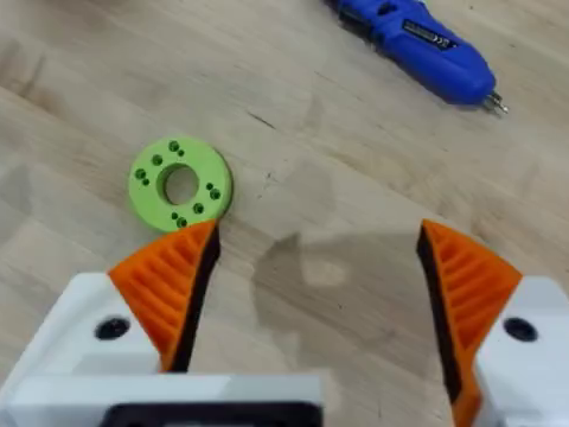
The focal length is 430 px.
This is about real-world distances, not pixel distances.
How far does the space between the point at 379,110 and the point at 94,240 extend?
310 mm

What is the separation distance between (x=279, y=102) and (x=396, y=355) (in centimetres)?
27.3

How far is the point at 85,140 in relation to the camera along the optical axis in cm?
44.0

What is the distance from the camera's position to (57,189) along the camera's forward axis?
43.8 centimetres

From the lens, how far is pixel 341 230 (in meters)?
0.42

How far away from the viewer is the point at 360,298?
1.373ft

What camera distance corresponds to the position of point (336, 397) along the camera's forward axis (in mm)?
413

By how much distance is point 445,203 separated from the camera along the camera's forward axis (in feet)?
1.38

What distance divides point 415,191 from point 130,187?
273mm

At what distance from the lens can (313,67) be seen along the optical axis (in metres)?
0.44

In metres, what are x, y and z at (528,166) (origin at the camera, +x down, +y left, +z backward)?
(-0.047, -0.244, -0.422)

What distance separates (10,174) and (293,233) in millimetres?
286

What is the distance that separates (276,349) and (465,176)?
0.25 metres

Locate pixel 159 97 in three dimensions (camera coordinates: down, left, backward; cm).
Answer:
(-11.6, 12.5, -44.0)

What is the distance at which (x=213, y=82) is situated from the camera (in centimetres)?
43.9

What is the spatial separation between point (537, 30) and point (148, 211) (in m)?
0.43

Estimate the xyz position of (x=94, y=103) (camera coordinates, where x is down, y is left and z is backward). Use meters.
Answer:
(-0.110, 0.190, -0.443)

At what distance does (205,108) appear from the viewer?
438mm
